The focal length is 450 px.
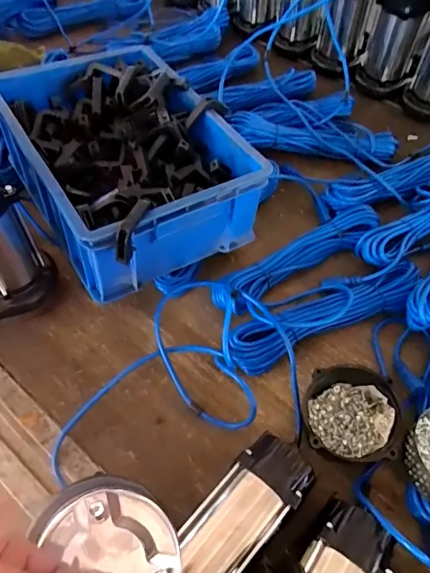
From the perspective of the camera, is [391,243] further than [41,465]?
Yes

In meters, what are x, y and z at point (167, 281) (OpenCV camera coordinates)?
(-0.077, -0.006, 0.736)

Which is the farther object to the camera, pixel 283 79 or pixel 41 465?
pixel 283 79

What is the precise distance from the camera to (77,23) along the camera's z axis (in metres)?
1.24

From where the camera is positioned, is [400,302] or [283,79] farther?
[283,79]

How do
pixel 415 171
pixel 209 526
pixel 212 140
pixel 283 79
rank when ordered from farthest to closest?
pixel 283 79 → pixel 415 171 → pixel 212 140 → pixel 209 526

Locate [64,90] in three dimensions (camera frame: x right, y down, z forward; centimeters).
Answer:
(-25.9, -33.3, 80.2)

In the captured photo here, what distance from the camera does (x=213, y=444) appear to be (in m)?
0.62

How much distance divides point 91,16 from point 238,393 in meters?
1.16

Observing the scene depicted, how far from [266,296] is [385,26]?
0.71 meters

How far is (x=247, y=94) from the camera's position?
1.05m

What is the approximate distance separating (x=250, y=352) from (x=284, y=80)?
2.331 feet

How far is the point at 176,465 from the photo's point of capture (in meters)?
0.60

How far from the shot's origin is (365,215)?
828 mm

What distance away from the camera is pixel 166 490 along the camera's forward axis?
58.4 cm

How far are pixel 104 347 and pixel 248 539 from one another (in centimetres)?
35.3

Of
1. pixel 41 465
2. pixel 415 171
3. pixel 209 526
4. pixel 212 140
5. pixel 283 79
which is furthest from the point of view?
pixel 283 79

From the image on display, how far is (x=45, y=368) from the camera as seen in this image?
0.68 meters

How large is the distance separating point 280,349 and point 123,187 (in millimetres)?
329

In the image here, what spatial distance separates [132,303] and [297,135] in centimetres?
51.7

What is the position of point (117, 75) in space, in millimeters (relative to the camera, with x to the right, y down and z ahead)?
(-169, -361, 805)

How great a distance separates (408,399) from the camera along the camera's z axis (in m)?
0.68

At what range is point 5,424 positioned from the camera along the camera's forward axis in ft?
2.06
